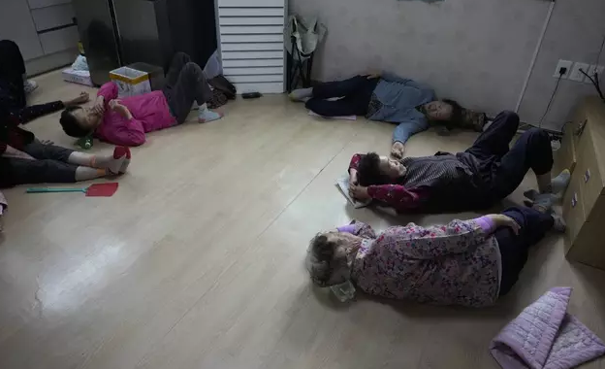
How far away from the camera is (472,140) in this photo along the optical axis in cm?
272

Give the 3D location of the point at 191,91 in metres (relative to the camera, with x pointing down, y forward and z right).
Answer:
(-0.62, 2.80, -0.74)

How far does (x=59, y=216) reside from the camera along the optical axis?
1.95m

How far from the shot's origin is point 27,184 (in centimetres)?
217

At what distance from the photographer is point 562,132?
8.67ft

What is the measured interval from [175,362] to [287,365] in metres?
0.36

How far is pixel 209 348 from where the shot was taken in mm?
1414

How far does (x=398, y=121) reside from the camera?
112 inches

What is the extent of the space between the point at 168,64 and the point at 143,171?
1.00m

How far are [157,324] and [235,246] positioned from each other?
1.53 ft

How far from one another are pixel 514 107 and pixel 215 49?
2.22m

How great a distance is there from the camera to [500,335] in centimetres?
143

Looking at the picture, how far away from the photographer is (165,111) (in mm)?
2724

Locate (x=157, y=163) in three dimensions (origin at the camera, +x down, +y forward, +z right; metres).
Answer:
(-0.12, 2.37, -0.81)

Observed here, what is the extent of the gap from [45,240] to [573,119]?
2.86 metres

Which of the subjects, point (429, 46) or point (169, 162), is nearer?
point (169, 162)

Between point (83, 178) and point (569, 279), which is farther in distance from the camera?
point (83, 178)

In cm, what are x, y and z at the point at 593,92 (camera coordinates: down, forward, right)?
(-54, 251, 173)

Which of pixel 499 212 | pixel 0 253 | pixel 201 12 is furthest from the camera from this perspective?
pixel 201 12

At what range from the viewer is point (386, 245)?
152 cm

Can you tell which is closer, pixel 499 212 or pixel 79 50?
pixel 499 212

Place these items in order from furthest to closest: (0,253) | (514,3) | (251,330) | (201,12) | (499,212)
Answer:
(201,12) → (514,3) → (499,212) → (0,253) → (251,330)

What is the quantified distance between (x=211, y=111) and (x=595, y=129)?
2.26m
